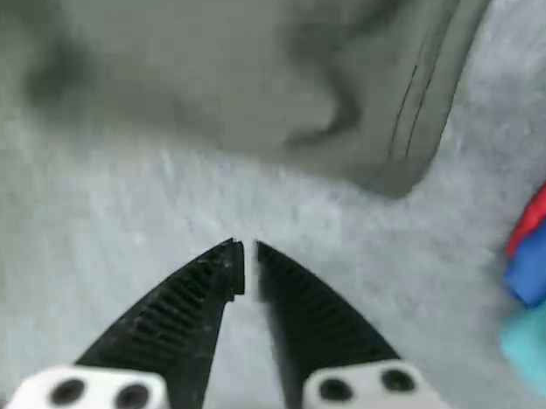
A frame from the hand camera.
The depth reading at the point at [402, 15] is 15.3 cm.
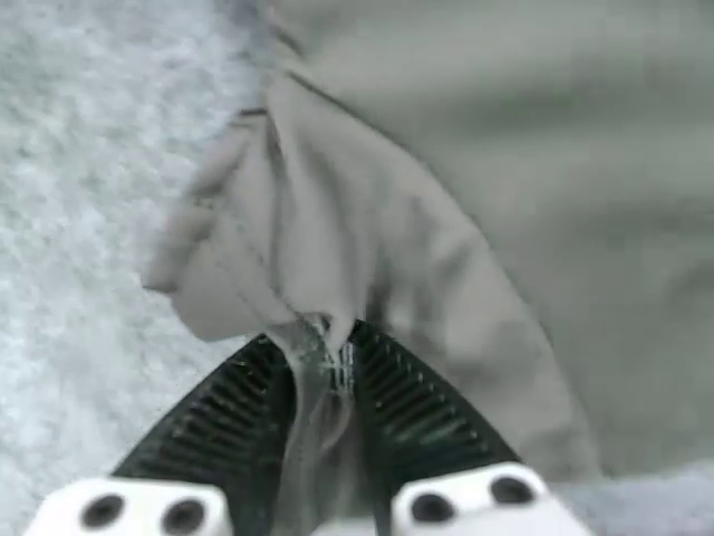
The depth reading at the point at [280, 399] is 10.5 cm.
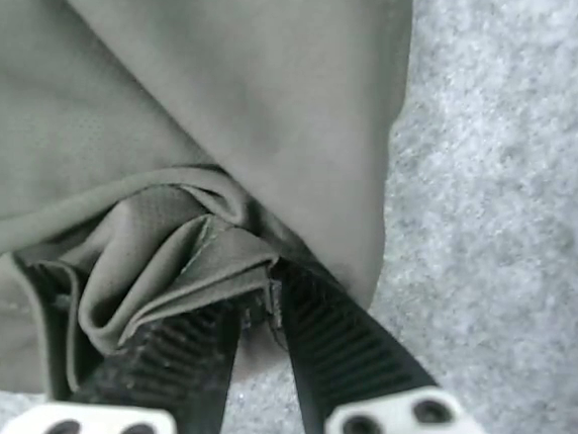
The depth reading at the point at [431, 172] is 11.8 cm.
